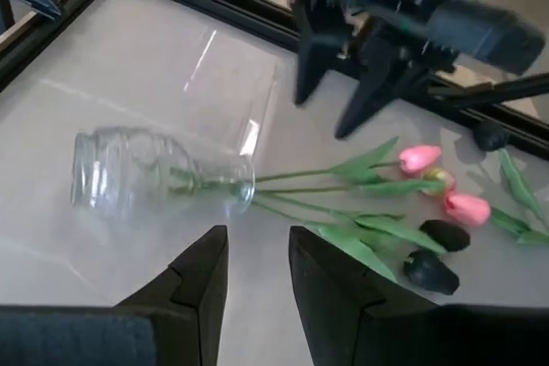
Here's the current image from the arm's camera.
Q1. If the thin green stem at (x=305, y=173) were pushed straight toward the near-black tulip at (x=429, y=275), which way would it move from the camera's view, left or right?
A1. right

Q2. Would moving the gripper leftward in the image take it from the near-black tulip at (x=429, y=275) toward the thin green stem at (x=305, y=173)?
A2. yes

Q3. If the picture were flipped upside down, would the pink tulip at (x=468, y=207) be above the near-black tulip at (x=429, y=275)?
A3. no

